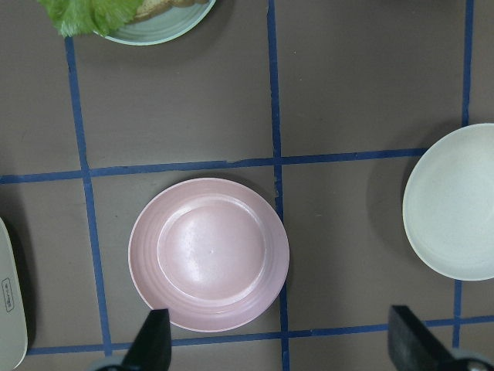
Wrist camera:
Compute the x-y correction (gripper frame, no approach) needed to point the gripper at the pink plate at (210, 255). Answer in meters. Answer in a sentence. The alignment correction needed for the pink plate at (210, 255) in the gripper's own frame is 0.066 meters left and 0.068 meters down.
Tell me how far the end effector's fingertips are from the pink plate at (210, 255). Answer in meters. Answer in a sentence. The separation between the fingertips and the pink plate at (210, 255) measures 0.321 meters.
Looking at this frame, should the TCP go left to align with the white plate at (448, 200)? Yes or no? no
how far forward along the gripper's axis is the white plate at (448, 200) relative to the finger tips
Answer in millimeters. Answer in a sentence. The forward distance from the fingertips along the approach axis to the white plate at (448, 200) is 313 millimeters.
